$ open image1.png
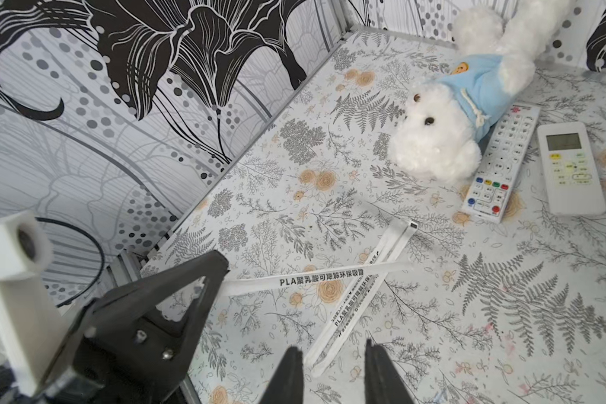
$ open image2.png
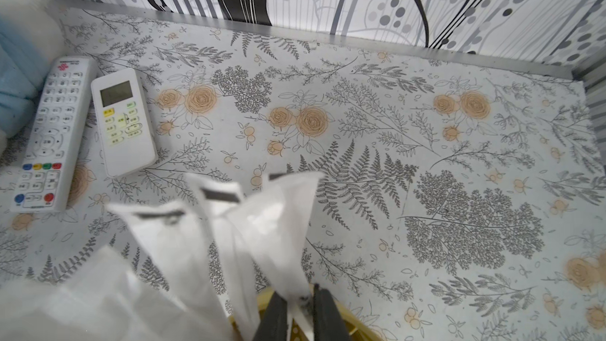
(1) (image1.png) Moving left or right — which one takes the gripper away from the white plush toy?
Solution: left
